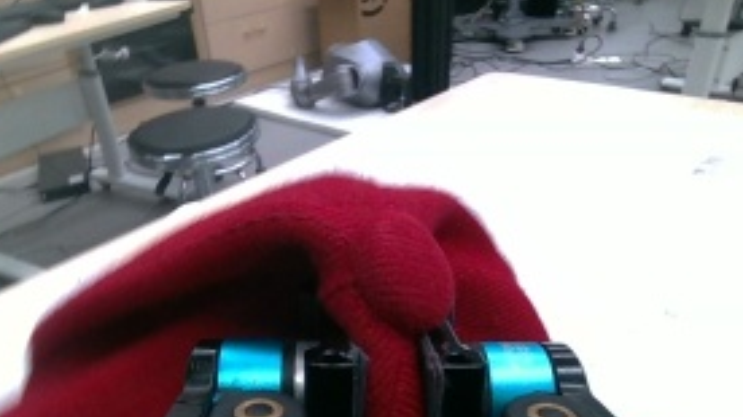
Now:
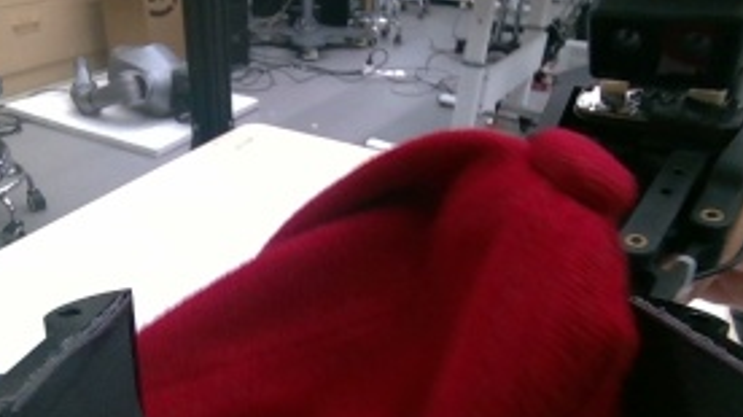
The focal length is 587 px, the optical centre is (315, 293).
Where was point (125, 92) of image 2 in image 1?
[339, 85]
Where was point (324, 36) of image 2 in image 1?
[530, 27]
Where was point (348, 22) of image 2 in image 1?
[557, 12]
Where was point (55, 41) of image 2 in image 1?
[277, 45]
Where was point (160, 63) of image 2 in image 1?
[372, 56]
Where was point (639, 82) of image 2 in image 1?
out of view
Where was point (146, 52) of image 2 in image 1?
[360, 47]
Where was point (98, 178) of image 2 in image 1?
hidden
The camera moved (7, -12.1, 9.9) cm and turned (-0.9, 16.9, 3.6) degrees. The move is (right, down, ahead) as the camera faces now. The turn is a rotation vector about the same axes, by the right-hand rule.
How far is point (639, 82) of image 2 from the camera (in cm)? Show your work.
Same point in image 1: out of view, so can't triangulate
Depth: about 19.2 cm
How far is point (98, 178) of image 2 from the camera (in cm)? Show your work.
Same point in image 1: hidden, so can't triangulate
Depth: about 201.3 cm
